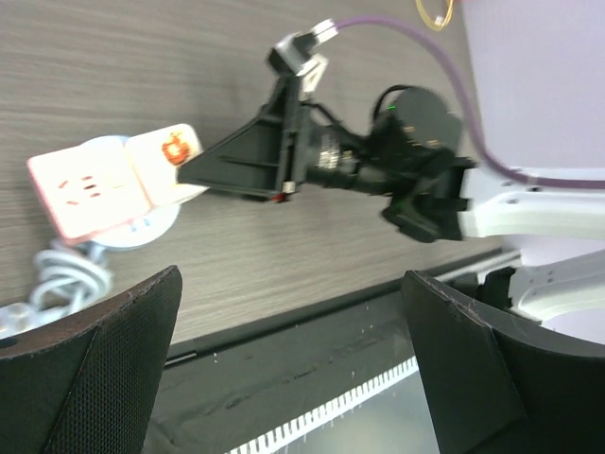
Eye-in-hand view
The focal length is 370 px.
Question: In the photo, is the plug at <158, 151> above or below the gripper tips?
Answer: Above.

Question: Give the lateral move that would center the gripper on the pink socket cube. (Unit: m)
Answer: Left by 0.144 m.

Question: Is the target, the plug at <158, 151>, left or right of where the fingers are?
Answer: Left.

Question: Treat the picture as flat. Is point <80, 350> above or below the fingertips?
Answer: Below.

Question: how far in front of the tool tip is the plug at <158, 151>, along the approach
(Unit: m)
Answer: 0.147 m.

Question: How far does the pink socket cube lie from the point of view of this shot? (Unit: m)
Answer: 0.257 m.

